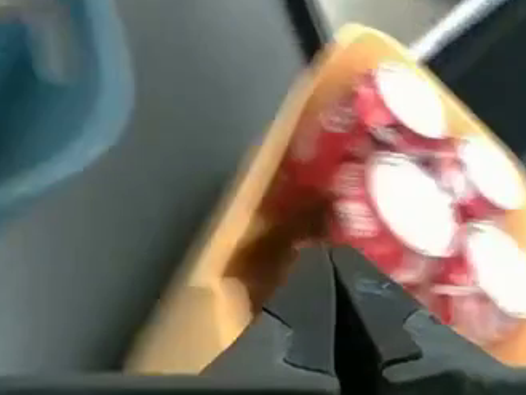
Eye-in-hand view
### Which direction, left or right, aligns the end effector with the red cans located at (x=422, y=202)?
Right

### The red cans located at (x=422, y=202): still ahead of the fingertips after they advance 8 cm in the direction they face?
Yep

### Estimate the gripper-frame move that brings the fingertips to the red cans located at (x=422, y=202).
Right: 6.0 cm, down: 3.8 cm, forward: 12.5 cm

